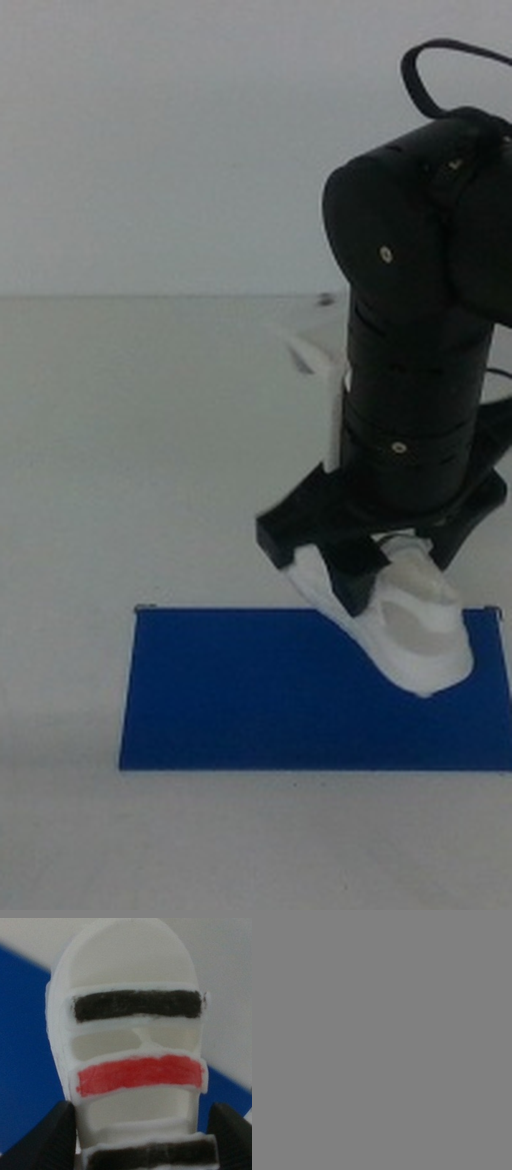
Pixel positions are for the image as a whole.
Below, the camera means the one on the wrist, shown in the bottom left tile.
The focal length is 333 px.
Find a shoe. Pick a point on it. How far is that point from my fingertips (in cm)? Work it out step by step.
Where the fingertips would meet: pixel (141, 1125), depth ≈ 11.9 cm
Shoe: pixel (130, 1053), depth ≈ 9.9 cm
Ahead = object depth - fingertip depth = 9.9 - 11.9 = -2.0 cm
Right of the fingertips ≈ -0.4 cm
Down from the fingertips ≈ -2.7 cm
Total distance = √(ahead² + right² + down²) = √((-2.0)² + (-0.4)² + (-2.7)²) = 3.4 cm
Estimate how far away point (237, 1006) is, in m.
0.171
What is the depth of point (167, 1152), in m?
0.092
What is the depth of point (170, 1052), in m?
0.101
